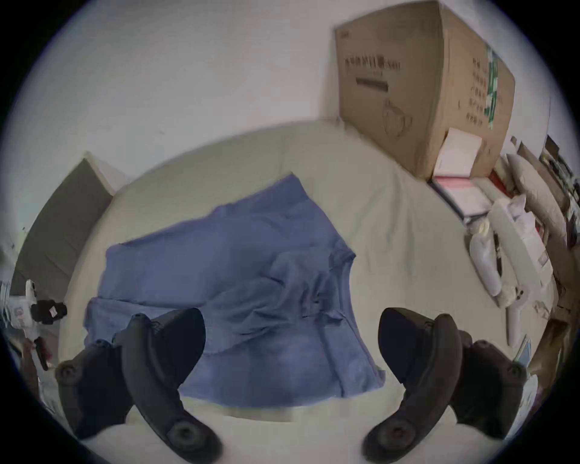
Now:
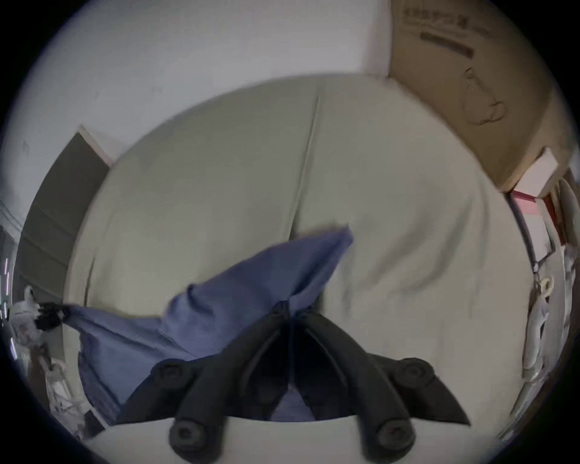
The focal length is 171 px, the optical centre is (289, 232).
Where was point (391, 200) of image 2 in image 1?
[326, 195]
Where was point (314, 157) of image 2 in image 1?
[285, 180]
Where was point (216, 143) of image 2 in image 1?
[223, 175]
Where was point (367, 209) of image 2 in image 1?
[313, 201]
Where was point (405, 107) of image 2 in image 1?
[347, 142]
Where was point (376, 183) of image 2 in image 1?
[318, 189]
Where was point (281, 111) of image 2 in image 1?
[264, 155]
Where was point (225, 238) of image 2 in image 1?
[239, 221]
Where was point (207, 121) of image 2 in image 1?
[211, 161]
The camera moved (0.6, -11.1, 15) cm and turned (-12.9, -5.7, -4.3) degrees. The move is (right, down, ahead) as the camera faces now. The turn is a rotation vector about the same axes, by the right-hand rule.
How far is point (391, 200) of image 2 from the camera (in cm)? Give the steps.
Match in image 1: (326, 195)
Lens distortion: too large to triangulate
Depth ~ 16.7 cm
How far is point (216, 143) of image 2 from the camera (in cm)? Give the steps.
Match in image 1: (223, 175)
Lens distortion: too large to triangulate
Depth ~ 28.3 cm
